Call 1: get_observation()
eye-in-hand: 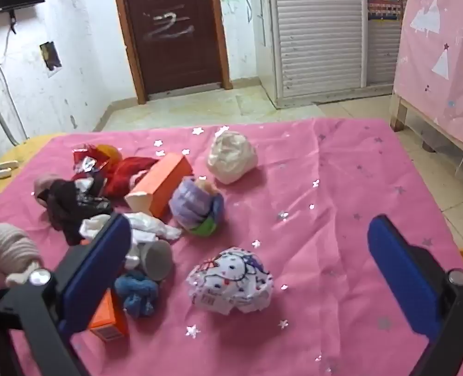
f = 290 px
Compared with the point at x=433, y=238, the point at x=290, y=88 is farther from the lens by 1785 mm.
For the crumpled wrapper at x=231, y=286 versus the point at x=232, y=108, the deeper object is the point at x=232, y=108.
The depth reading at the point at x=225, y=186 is 310 mm.
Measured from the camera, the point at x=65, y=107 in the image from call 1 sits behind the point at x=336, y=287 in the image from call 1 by 1450 mm.
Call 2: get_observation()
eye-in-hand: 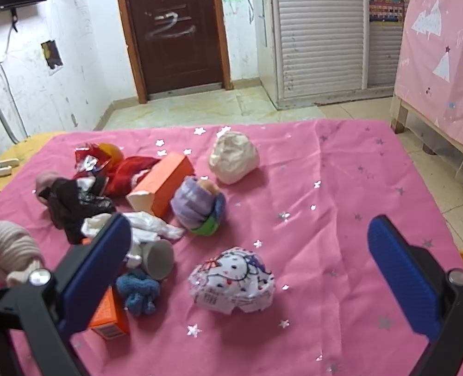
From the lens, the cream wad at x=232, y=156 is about 302 mm away.
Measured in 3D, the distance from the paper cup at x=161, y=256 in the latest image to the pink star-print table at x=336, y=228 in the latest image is 153 mm.
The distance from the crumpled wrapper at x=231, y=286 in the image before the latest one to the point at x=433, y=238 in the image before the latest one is 183 mm.
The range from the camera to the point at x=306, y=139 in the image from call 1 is 356 mm.
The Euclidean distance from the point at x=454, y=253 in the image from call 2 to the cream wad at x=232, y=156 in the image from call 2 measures 245 mm.
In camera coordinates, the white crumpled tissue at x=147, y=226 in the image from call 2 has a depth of 240 mm.
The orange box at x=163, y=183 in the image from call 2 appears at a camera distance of 284 mm.
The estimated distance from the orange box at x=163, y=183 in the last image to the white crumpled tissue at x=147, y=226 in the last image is 58 mm.
